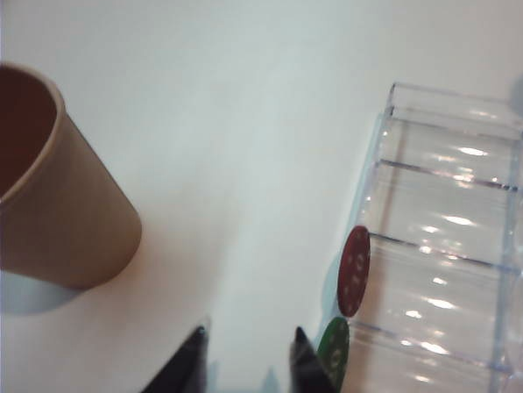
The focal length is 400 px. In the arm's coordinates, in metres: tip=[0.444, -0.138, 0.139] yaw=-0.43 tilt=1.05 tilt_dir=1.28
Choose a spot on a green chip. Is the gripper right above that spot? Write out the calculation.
Green chip: at (333, 349)
Going straight down, the gripper lands at: (310, 378)
Error right in the image ≈ 0.013 m
Error up in the image ≈ 0.007 m
Image right, in the arm's axes = (cos(yaw), sin(yaw)) = (cos(-0.43), sin(-0.43)) = (0.909, -0.417)
Image up, in the arm's axes = (-sin(yaw), cos(yaw)) = (0.417, 0.909)
Move = error right × image right + error up × image up = 0.013 × (0.909, -0.417) + 0.007 × (0.417, 0.909) = (0.015, 0.001) m
Target = tip + move = (0.444, -0.138) + (0.015, 0.001) = (0.459, -0.137) m
Length of the move = √(0.015² + 0.001²) = 0.015 m
Lined up (within 0.02 m)? 0.015 < 0.02, so yes
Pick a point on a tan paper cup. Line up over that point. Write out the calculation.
Tan paper cup: at (61, 209)
Going straight down, the gripper lands at: (310, 378)
Error right in the image ≈ -0.075 m
Error up in the image ≈ 0.046 m
Image right, in the arm's axes = (cos(yaw), sin(yaw)) = (cos(-0.43), sin(-0.43)) = (0.909, -0.417)
Image up, in the arm's axes = (-sin(yaw), cos(yaw)) = (0.417, 0.909)
Move = error right × image right + error up × image up = -0.075 × (0.909, -0.417) + 0.046 × (0.417, 0.909) = (-0.049, 0.073) m
Target = tip + move = (0.444, -0.138) + (-0.049, 0.073) = (0.395, -0.065) m
Length of the move = √((-0.049)² + 0.073²) = 0.088 m
Already lined up (within 0.02 m)? 0.088 ≥ 0.02, so no
